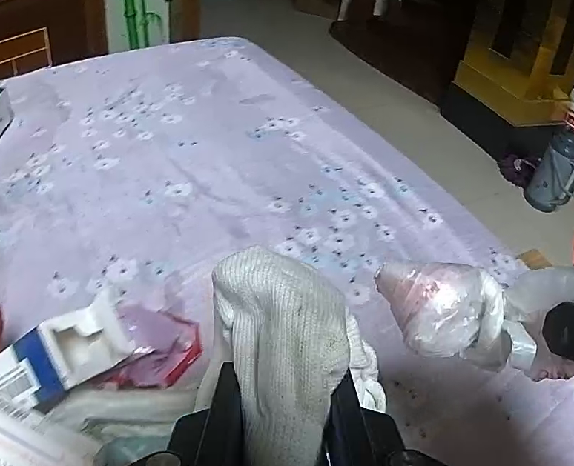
- depth from camera for the blue-white carton at column 51, row 354
(Unit: mm) Leave out the unit.
= 192
- Estimate the camera's range to pixel column 212, row 104. (Unit: mm) Leave out the unit.
= 561
- How far away from the viewer does pixel column 158, row 180 sit? (Unit: mm) Leave out the unit.
= 432
- Could you estimate how far the white knitted glove at column 280, row 350 is from the camera? (Unit: mm) Leave out the unit.
= 102
- I wonder if the white packet at column 15, row 432 is further away from the camera than the blue flask at column 555, row 170. Reply YES or NO.
= NO
- how far away is pixel column 196, row 19 from the lilac flowered tablecloth at column 156, row 179
(Unit: mm) Leave out the unit.
= 897
- Say the depth of the lilac flowered tablecloth at column 156, row 179. (Unit: mm) Leave out the unit.
= 434
